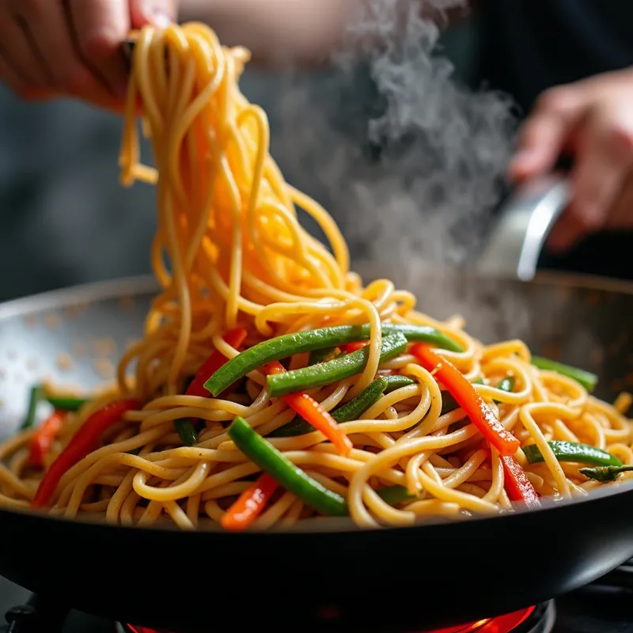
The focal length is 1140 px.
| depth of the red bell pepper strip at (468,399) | 40 centimeters. |
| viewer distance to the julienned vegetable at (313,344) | 40 centimeters. |
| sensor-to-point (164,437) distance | 42 centimeters. |
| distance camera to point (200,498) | 40 centimeters. |
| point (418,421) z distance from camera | 40 centimeters. |
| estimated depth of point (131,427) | 43 centimeters. |
